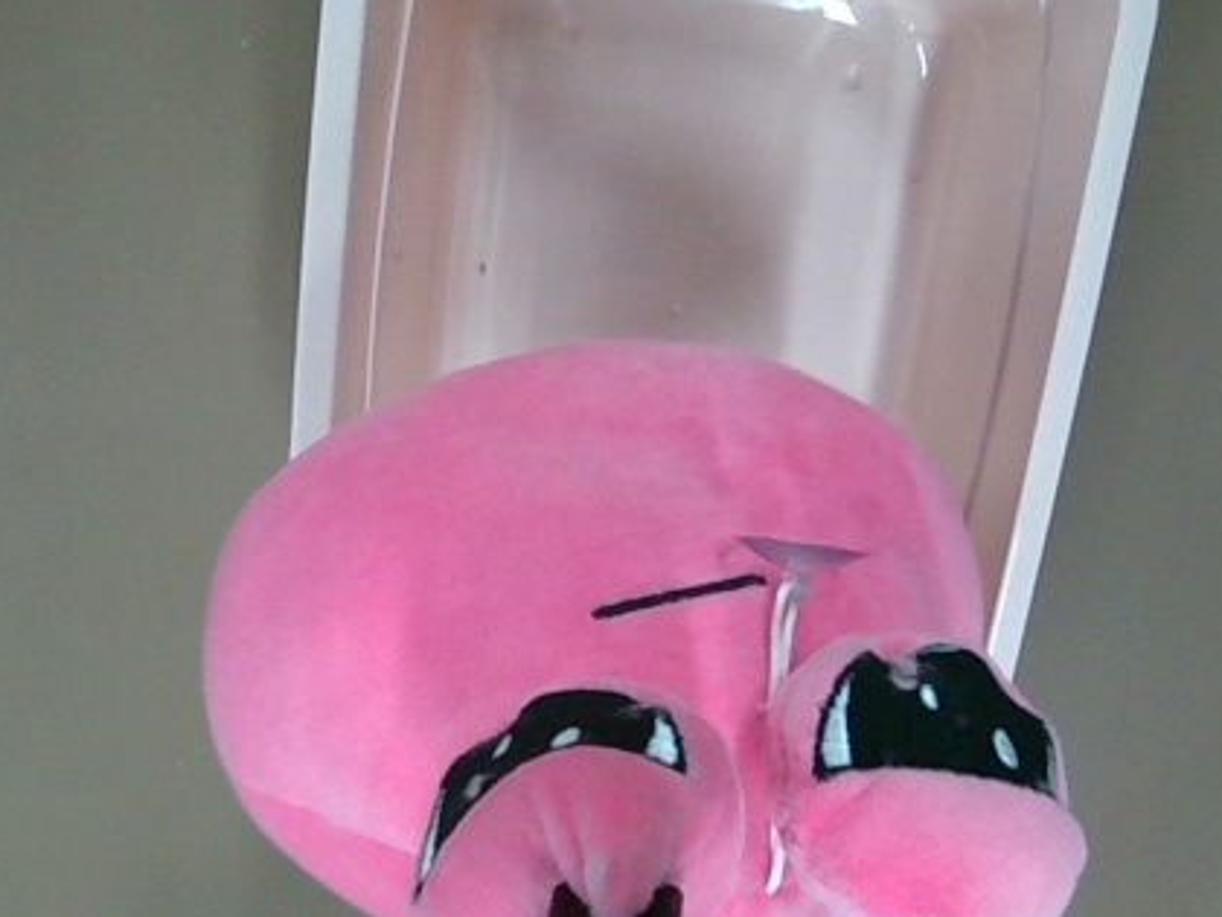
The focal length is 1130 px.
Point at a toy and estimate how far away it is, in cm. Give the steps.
Position in the image: (609, 621)
Endpoints: (215, 734), (978, 625)
Size in the image = sqrt((978 - 215)^2 + (734 - 625)^2) = 771 px
Physical size: about 14.7 cm
Distance from the camera = focal length * physical size / size in the image = 1130 * 14.7 / 771 = 21.5 cm
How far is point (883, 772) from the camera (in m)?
0.171
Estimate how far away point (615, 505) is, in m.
0.210
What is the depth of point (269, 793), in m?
0.208
